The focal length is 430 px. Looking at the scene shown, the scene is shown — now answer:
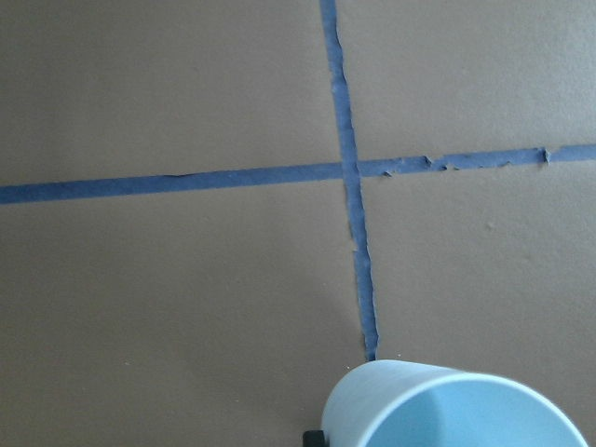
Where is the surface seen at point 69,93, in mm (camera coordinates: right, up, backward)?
(-125, 73, -237)

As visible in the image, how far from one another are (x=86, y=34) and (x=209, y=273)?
152mm

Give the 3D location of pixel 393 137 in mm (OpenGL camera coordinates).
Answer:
(56, 52, -256)

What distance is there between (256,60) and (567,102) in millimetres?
197

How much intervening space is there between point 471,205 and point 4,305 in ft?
0.844

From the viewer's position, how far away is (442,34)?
0.271 metres

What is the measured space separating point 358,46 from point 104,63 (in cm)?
14.7

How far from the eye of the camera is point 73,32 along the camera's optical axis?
0.242 m

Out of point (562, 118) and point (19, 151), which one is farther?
point (562, 118)

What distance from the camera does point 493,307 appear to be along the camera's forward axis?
24.6cm

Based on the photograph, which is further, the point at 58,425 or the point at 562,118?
the point at 562,118

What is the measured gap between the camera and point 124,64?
0.797ft

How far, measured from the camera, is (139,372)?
0.218 m

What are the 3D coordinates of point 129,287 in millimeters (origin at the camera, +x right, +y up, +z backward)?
(-87, -32, -224)

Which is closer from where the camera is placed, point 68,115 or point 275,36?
point 68,115

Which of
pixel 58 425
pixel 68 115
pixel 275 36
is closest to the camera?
pixel 58 425

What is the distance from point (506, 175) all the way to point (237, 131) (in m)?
0.162

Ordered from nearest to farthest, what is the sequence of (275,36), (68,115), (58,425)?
(58,425)
(68,115)
(275,36)

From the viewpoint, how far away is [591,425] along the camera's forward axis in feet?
0.793

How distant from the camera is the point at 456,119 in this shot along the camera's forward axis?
26.3 centimetres

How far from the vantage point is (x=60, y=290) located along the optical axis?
220 mm

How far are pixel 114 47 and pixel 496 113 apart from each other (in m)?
0.229

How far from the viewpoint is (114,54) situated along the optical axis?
243 mm
